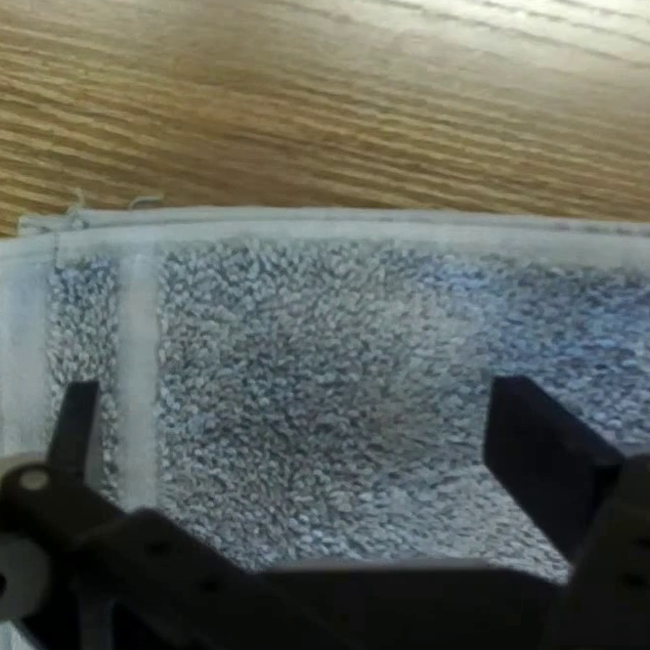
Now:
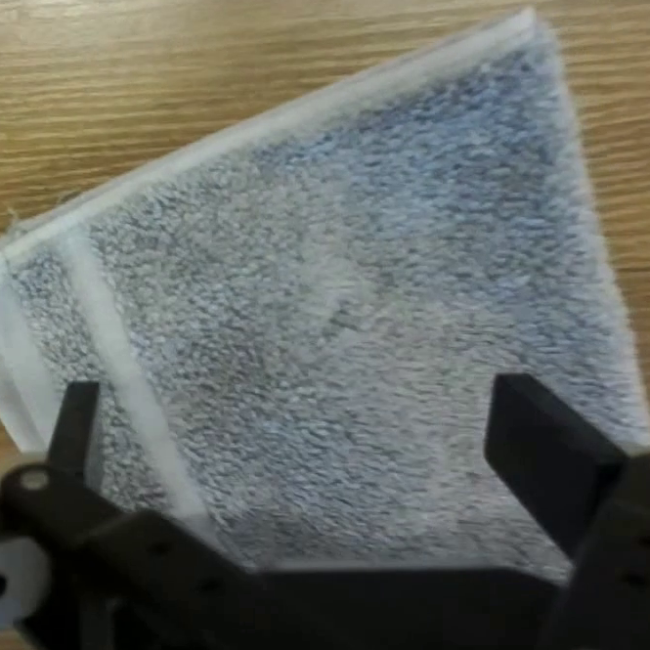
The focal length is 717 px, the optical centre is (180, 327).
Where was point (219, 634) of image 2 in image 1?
on the gripper
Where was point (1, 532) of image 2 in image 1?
on the gripper
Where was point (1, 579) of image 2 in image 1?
on the gripper
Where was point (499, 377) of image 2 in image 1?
on the gripper
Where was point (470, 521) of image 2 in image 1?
out of view
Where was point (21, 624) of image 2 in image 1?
on the gripper
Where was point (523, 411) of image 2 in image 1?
on the gripper
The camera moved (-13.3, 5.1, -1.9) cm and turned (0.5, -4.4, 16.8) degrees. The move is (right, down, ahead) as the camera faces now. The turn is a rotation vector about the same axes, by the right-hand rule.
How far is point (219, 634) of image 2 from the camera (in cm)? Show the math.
In image 1: it moves with the camera, so can't triangulate
Estimated depth ≈ 7.4 cm
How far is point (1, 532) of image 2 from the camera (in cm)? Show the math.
In image 1: it moves with the camera, so can't triangulate
Estimated depth ≈ 11.0 cm
